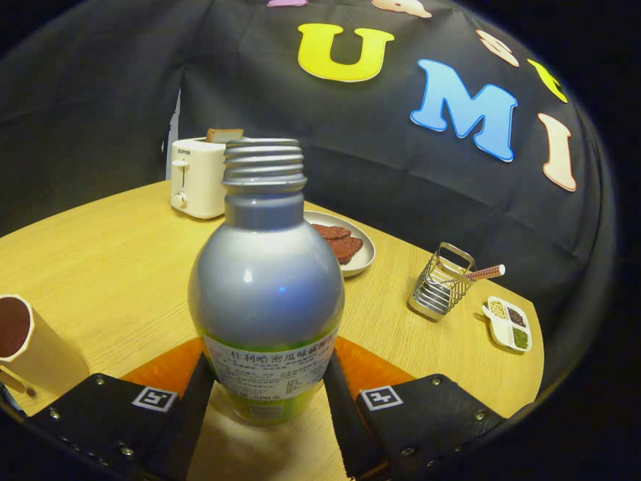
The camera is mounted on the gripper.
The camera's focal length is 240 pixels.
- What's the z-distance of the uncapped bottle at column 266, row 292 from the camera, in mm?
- About 71 mm.
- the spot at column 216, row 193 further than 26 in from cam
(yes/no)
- No.
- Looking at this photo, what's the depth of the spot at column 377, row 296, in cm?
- About 35 cm.
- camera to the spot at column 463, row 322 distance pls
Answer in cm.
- About 33 cm.
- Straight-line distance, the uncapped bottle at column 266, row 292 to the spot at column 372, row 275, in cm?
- About 34 cm.
